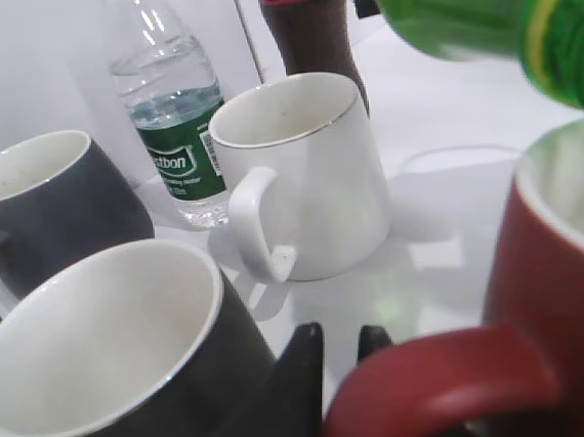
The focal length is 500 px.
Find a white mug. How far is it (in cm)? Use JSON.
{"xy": [302, 171], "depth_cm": 23.9}
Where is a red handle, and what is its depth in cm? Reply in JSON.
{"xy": [430, 381], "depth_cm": 7.0}
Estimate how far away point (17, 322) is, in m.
0.170
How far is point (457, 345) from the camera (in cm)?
7.5
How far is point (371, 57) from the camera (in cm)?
53.2
